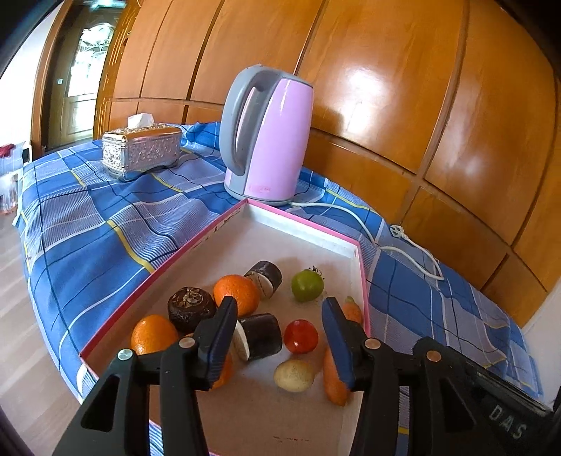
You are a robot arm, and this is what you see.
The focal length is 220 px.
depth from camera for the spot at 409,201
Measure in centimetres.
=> Around 46.6 centimetres.
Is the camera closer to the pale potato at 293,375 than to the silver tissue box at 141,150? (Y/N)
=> Y.
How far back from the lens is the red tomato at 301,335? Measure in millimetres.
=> Around 161 millimetres.
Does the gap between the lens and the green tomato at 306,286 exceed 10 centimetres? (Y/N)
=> Y.
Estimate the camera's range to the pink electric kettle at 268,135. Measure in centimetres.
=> Around 31.6 centimetres.
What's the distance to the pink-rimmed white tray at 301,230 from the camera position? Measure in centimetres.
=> Around 32.1 centimetres.
